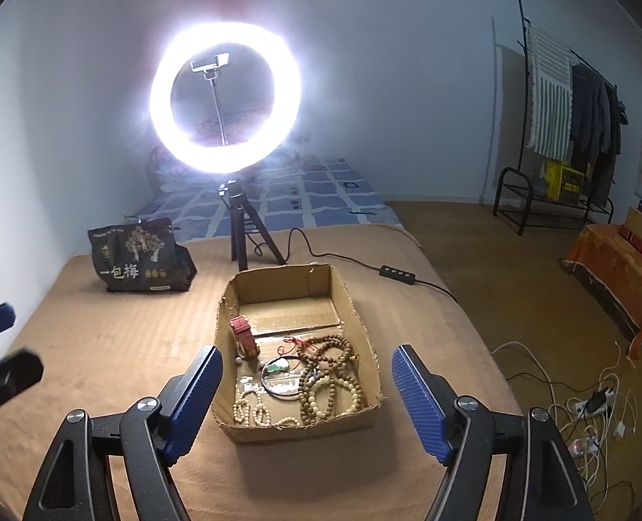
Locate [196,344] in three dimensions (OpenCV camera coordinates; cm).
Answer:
(-18.9, 12.6, 37.1)

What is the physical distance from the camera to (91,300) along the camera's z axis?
1.479 ft

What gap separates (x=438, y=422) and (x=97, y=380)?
1.508 ft

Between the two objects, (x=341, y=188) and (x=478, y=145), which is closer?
(x=341, y=188)

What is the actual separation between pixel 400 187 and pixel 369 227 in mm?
1242

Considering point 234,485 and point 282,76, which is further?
point 282,76

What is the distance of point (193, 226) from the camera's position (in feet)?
2.522

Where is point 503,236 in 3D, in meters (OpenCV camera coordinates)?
(1.121, -0.163, 1.412)

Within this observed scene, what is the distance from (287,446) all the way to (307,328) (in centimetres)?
18.0

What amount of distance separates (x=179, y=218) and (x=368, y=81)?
1.339m

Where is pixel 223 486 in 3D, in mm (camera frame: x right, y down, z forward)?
(-98, 232, 197)

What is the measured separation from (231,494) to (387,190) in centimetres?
184.5

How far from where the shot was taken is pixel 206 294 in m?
0.477

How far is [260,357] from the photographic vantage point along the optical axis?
350mm

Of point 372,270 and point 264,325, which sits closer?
point 264,325

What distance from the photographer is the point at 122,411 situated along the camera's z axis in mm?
254

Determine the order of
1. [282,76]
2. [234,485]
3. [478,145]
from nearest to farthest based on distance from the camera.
[234,485] < [282,76] < [478,145]

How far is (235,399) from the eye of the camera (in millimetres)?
287

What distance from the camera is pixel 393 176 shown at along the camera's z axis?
1748 mm

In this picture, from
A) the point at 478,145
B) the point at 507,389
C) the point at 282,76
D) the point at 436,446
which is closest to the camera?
the point at 436,446

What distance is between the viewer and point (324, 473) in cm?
21.8

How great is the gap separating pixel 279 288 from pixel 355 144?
1.425 meters

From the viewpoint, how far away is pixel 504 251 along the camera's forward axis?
126.5 cm
